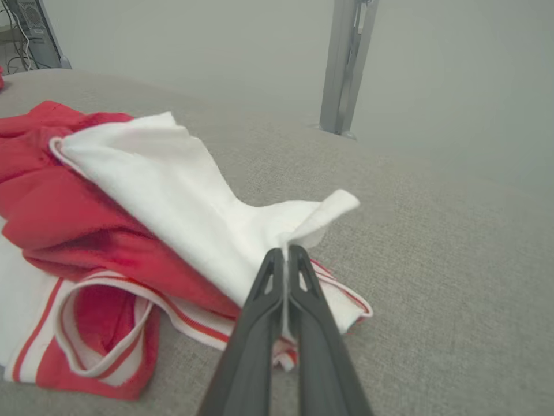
Input: Estimate the distance from the camera to the surface at <49, 401>. No need to be exact.
Output: 4in
Input: Which is nearest the camera out of the surface at <30, 156> and the surface at <356, 47>?
Output: the surface at <30, 156>
Input: camera to the surface at <279, 97> distance pls
No need to be exact.
Output: 26in
Input: Give me the depth of the surface at <546, 245>. No need to be exact.
Output: 8in
Input: Range to the surface at <410, 29>? No need to be exact.
Output: 19in
Input: depth of the surface at <459, 163>
No need to be exact.
Output: 21in
Input: how far between the surface at <459, 163> and the surface at <49, 401>
No need to be exact.
Output: 25in
